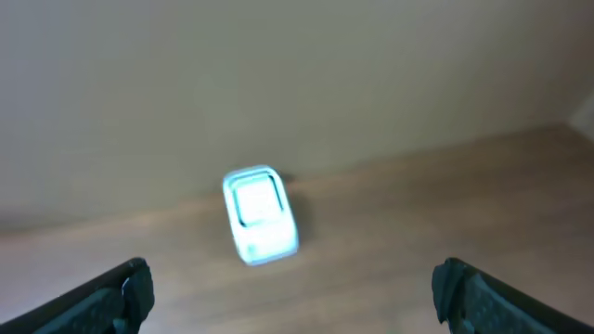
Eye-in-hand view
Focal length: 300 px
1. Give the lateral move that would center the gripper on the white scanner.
5.5 cm left
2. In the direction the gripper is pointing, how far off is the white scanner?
30.9 cm
